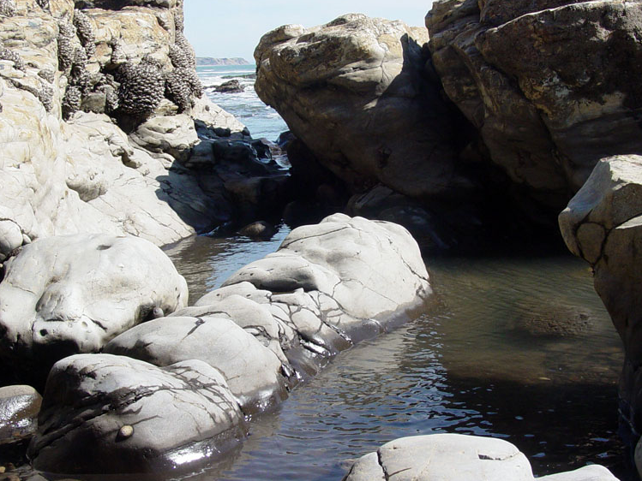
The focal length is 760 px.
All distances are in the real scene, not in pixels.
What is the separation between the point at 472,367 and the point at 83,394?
3.77 metres

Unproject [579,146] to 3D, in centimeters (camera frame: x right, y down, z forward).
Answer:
(368, -134, 1066)

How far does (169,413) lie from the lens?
18.2 feet

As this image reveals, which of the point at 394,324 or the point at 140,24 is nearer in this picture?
the point at 394,324

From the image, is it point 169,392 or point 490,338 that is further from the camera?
point 490,338

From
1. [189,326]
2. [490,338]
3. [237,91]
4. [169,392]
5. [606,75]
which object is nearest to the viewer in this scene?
[169,392]

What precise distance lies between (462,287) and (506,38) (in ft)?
11.6

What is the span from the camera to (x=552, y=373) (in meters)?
7.29

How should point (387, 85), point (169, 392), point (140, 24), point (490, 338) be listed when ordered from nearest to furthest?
point (169, 392), point (490, 338), point (387, 85), point (140, 24)

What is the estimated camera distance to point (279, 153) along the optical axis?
24.1 metres

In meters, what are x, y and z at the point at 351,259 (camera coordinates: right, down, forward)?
(0.37, 0.23, 9.16)

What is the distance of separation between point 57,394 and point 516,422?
364 cm

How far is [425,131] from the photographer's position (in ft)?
44.9

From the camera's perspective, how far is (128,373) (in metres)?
5.75

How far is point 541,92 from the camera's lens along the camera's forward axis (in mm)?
10497

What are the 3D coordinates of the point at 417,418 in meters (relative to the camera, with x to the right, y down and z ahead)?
(0.81, 1.50, 6.36)

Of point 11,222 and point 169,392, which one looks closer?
point 169,392

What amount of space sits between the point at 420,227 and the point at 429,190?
733 millimetres

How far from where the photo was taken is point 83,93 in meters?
15.0

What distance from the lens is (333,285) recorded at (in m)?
8.68

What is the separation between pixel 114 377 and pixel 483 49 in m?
7.53

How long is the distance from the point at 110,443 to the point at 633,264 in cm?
403

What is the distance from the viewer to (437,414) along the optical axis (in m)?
6.44
